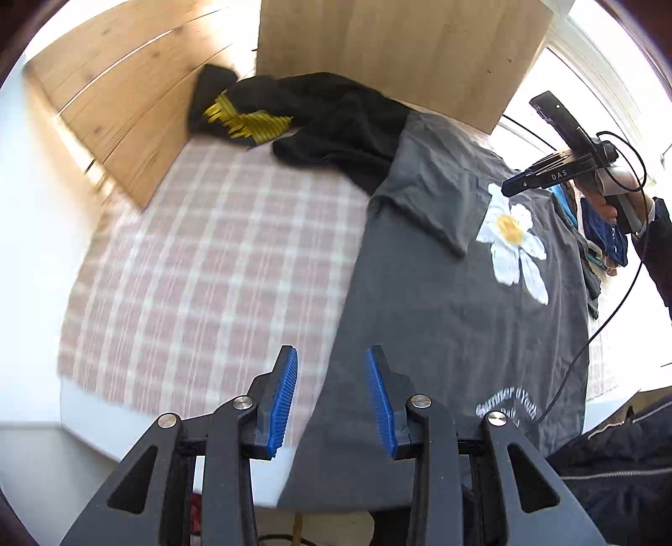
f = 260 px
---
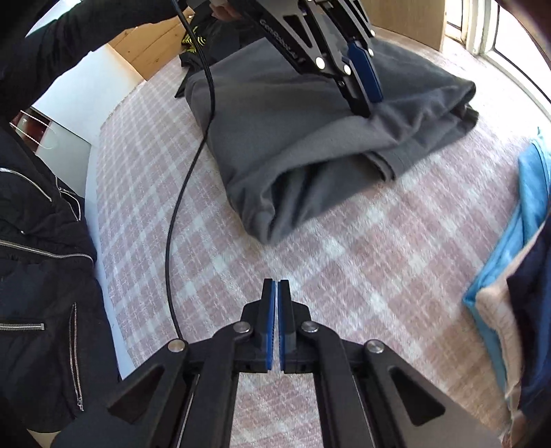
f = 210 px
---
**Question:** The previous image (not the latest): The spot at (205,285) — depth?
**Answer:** 0.237 metres from the camera.

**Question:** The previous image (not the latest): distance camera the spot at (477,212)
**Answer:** Close to 0.315 metres.

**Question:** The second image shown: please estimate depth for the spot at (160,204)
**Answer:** The camera is 0.240 metres from the spot at (160,204).

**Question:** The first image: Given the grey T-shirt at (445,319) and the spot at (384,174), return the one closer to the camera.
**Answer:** The grey T-shirt at (445,319), it seems.

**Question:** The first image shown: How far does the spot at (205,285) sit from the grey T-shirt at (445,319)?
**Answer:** Roughly 0.246 metres in a straight line.

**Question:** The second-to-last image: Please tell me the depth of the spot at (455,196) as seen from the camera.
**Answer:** Looks like 0.306 metres.

